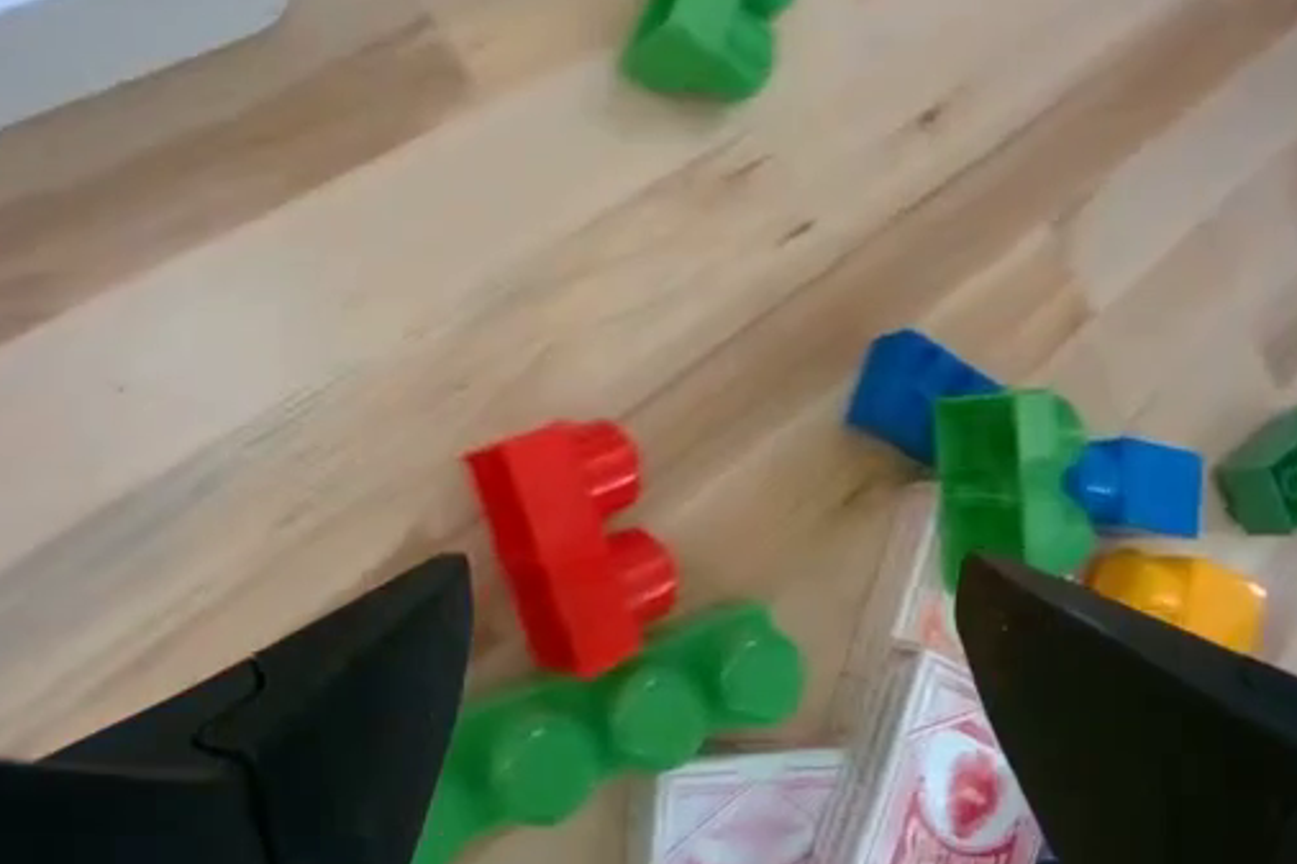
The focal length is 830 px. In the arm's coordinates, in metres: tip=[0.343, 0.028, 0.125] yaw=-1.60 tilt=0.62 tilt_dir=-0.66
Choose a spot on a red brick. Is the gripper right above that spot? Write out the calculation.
Red brick: pixel (572, 539)
Where the gripper would land: (528, 577)
Gap right in the picture: about 0.010 m
Gap up in the picture: about 0.009 m
Picture right, in the arm's axes = (cos(yaw), sin(yaw)) = (cos(-1.60), sin(-1.60)) = (-0.029, -1.000)
Picture up, in the arm's axes = (-sin(yaw), cos(yaw)) = (1.000, -0.029)
Move = gap right * picture right + gap up * picture up = 0.010 * (-0.029, -1.000) + 0.009 * (1.000, -0.029) = (0.009, -0.010) m
Target = tip + move = (0.343, 0.028) + (0.009, -0.010) = (0.352, 0.018) m
Distance to move = sqrt(0.009^2 + (-0.010)^2) = 0.013 m
Lined up (within 0.02 m)? 0.013 < 0.02, so yes
